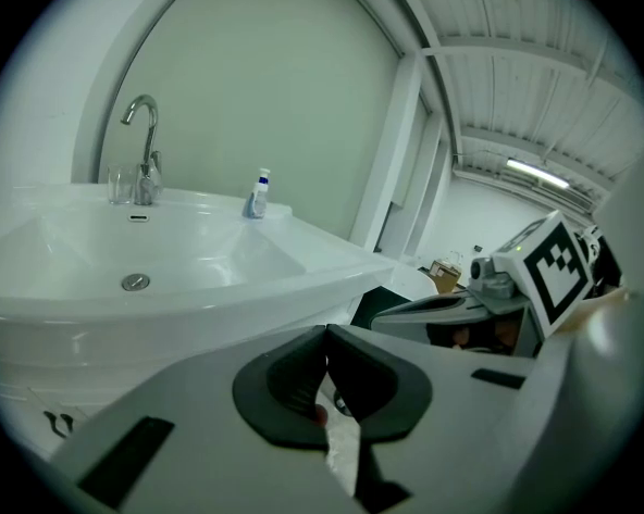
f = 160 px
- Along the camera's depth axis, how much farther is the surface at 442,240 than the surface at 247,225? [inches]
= 113.2
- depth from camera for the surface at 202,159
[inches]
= 18.8
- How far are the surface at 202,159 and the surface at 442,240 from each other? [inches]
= 170.4
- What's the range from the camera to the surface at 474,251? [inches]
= 115.6
